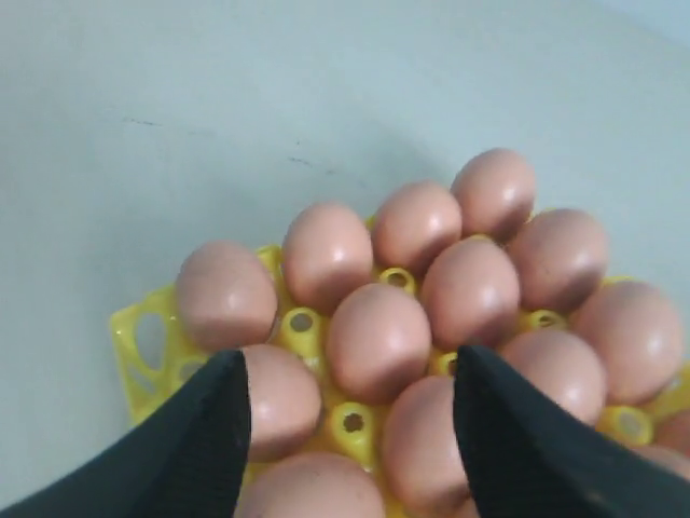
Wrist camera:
<question>Tell me how far into the scene the surface at (320,272) sits, measured from the camera. (in mm) Reply in plain English.</question>
<answer>232 mm from the camera.</answer>
<question>Can the camera see the tray right now?</question>
<answer>yes</answer>
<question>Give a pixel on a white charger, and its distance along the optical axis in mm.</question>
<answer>I don't see any white charger in this image.</answer>
<question>At what distance from the camera does the eggs at (377,340) appear? (in mm) Reply in plain English.</question>
<answer>It's about 202 mm away.</answer>
<question>What's the camera depth reading for the surface at (396,334)? (in mm) Reply in plain English.</question>
<answer>It's roughly 203 mm from the lens.</answer>
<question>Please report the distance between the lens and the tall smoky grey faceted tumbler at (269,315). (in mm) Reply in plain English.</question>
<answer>I don't see the tall smoky grey faceted tumbler anywhere in the frame.</answer>
